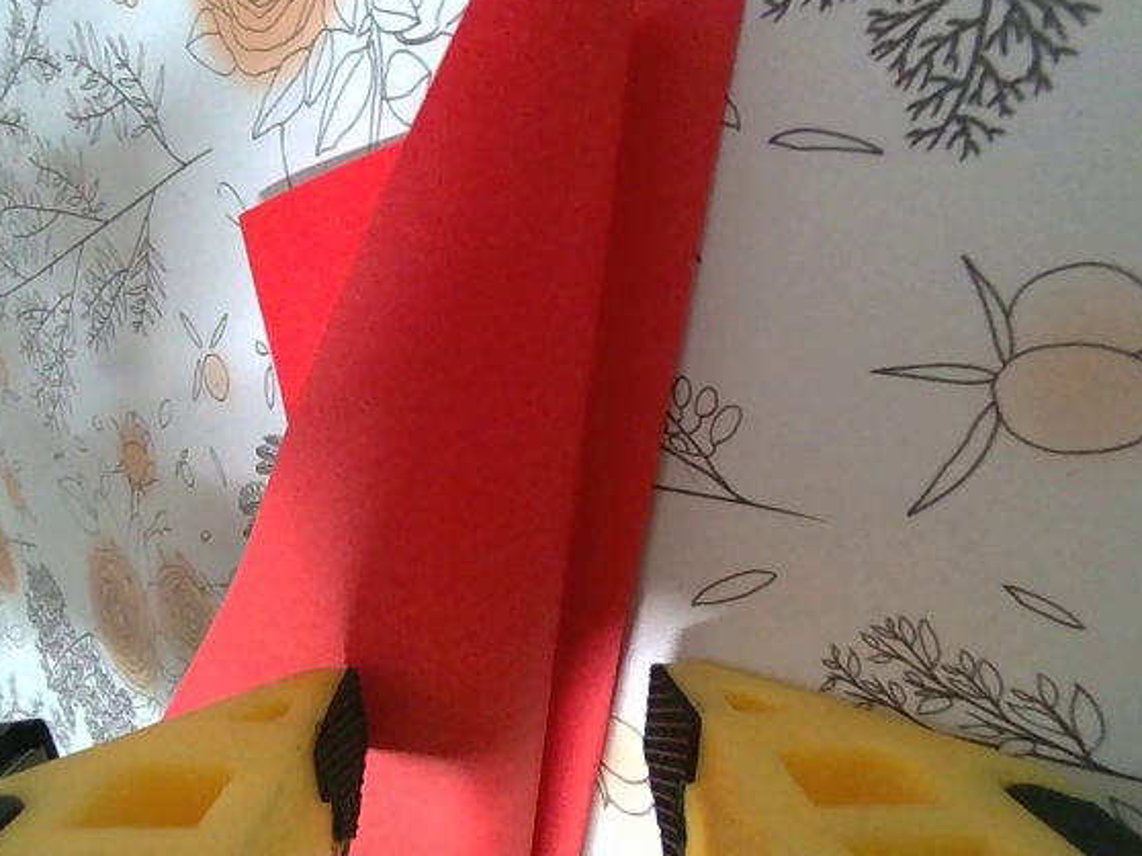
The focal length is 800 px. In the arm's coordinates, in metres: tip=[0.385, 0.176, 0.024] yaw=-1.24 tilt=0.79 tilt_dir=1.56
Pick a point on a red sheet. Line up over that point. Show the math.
Red sheet: at (432, 324)
Spot straight below the gripper: (509, 701)
Offset right in the picture ≈ 0.004 m
Offset up in the picture ≈ 0.045 m
Picture right, in the arm's axes = (cos(yaw), sin(yaw)) = (cos(-1.24), sin(-1.24)) = (0.325, -0.946)
Picture up, in the arm's axes = (-sin(yaw), cos(yaw)) = (0.946, 0.325)
Move = offset right × picture right + offset up × picture up = 0.004 × (0.325, -0.946) + 0.045 × (0.946, 0.325) = (0.044, 0.011) m
New position = tip + move = (0.385, 0.176) + (0.044, 0.011) = (0.429, 0.187) m
Length of the move = √(0.044² + 0.011²) = 0.045 m
Lined up already (within 0.02 m)? 0.045 ≥ 0.02, so no
